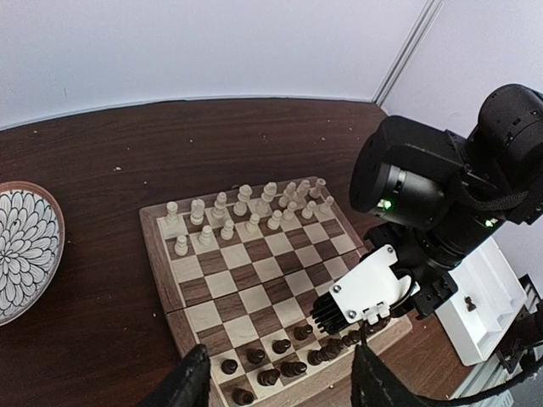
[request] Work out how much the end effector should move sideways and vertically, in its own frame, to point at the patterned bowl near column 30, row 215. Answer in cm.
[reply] The gripper should go 33.7 cm to the left and 3.6 cm down.
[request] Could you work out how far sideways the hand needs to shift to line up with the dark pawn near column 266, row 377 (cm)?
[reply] From here, 1.4 cm to the left.
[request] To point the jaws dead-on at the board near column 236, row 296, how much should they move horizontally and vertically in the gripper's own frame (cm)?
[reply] Aligning the claw with the board near column 236, row 296 in the tool frame takes 5.1 cm to the left and 12.7 cm down.
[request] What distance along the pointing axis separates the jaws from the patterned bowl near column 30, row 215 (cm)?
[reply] Around 19.1 cm to go.
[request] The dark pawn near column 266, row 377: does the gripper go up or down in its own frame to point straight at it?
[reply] To aim directly at the dark pawn near column 266, row 377, the end effector must shift, in its own frame, down.
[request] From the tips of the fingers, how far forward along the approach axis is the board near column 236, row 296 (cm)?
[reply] That'd be 17.9 cm.
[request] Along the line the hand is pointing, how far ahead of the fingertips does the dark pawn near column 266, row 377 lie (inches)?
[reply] 3.8 in ahead.
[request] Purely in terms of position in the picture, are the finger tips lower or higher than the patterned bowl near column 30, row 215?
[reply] The finger tips are lower in the picture.
